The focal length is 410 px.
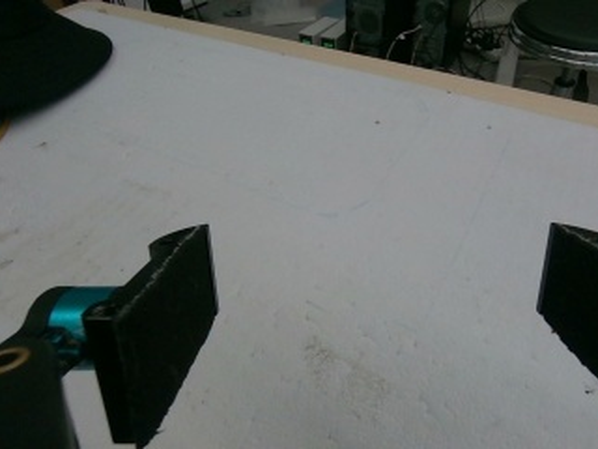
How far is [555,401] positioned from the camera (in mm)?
184

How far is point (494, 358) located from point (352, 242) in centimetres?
10.9

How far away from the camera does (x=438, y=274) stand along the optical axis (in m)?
0.241

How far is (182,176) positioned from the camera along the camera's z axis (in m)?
0.334

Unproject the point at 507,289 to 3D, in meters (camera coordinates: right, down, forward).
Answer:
(0.123, 0.038, 0.229)

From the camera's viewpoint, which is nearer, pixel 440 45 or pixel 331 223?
pixel 331 223

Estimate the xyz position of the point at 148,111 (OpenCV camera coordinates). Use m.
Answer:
(-0.146, -0.111, 0.412)

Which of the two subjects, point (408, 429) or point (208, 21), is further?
point (208, 21)

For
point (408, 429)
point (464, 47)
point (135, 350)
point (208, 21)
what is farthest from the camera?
point (208, 21)

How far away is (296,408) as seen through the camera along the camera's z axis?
198 mm

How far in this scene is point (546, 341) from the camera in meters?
0.204

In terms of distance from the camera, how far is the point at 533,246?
9.73 inches

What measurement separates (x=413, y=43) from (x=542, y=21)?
82.9cm

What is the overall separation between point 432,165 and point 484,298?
0.122 meters

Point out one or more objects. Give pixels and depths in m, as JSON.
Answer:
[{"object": "black hat", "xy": [2, 57], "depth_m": 0.428}]

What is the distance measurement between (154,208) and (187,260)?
0.784 feet

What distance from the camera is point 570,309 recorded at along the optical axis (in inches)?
3.27

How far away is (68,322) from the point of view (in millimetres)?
73
